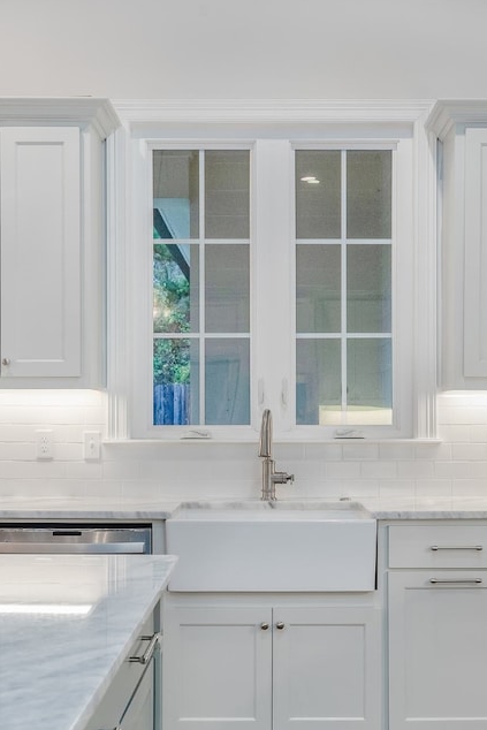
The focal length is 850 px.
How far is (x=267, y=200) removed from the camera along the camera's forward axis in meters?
3.73

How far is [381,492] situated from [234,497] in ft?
2.07

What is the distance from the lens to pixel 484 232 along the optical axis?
3327 millimetres

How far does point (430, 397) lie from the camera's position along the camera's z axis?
3621 mm

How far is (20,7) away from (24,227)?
109 centimetres

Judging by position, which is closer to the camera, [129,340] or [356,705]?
[356,705]

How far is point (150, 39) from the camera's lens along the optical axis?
376 centimetres

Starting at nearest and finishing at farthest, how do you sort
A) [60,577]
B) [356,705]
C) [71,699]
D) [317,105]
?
[71,699] → [60,577] → [356,705] → [317,105]

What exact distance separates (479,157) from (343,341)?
3.09 feet

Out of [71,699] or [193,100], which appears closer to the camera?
[71,699]

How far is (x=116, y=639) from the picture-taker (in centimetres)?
136

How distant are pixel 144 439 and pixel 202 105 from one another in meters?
1.45

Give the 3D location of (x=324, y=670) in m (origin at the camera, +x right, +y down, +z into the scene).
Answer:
(0.29, 1.11, 3.05)

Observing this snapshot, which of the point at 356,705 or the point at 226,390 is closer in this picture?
the point at 356,705

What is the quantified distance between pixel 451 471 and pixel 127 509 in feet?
4.64

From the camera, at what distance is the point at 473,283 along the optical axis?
10.9 ft

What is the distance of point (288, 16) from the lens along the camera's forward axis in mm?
3740

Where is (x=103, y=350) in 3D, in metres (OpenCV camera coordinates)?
(-0.59, -0.06, 3.67)

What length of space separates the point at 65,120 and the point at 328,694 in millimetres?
2384

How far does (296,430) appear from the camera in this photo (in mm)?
3672

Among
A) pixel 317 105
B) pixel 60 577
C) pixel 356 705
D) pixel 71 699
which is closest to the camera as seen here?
pixel 71 699

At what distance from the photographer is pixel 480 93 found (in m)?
3.69

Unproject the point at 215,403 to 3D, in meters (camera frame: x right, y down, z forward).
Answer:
(-0.12, 0.17, 3.71)
